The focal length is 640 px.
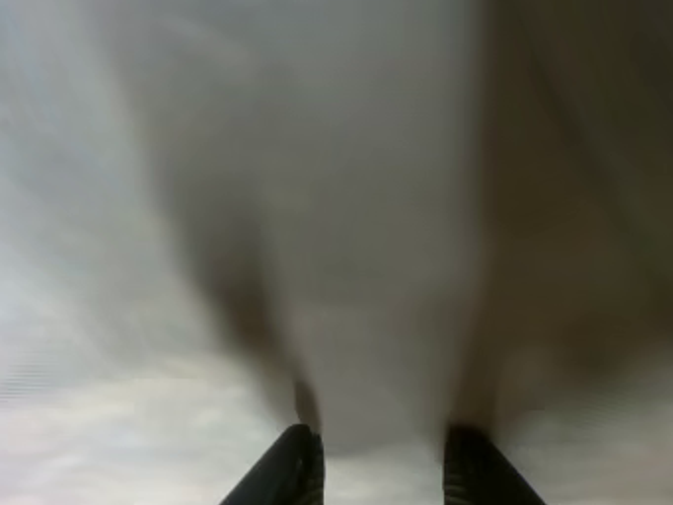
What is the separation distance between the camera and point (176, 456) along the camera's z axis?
0.414 ft

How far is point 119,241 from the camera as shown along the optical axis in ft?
0.275

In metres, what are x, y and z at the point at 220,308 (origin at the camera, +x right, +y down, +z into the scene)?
(-0.016, 0.008, 0.089)

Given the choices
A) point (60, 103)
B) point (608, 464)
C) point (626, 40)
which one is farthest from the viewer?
point (608, 464)

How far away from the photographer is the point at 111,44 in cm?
6.2

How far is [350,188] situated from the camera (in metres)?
0.068

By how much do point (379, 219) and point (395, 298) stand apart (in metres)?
0.013

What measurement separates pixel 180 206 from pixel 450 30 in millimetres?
39

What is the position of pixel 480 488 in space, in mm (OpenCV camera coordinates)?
(16, 26, 71)

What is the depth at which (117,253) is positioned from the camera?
0.281 feet

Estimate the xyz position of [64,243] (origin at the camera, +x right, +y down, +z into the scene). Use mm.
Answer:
(-36, -1, 87)

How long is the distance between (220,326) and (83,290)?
0.067 feet

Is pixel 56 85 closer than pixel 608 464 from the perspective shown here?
Yes

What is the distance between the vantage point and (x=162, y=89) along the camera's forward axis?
2.55 inches

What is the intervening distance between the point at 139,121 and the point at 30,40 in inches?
0.49

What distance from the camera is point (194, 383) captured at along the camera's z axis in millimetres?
105

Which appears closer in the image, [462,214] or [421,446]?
[462,214]

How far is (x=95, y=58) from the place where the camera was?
6.4 cm

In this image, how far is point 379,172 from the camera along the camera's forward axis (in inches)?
2.57

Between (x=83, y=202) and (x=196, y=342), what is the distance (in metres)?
0.027

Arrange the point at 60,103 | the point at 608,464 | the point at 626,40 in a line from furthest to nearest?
the point at 608,464
the point at 60,103
the point at 626,40

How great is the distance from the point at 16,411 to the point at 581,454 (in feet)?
0.337
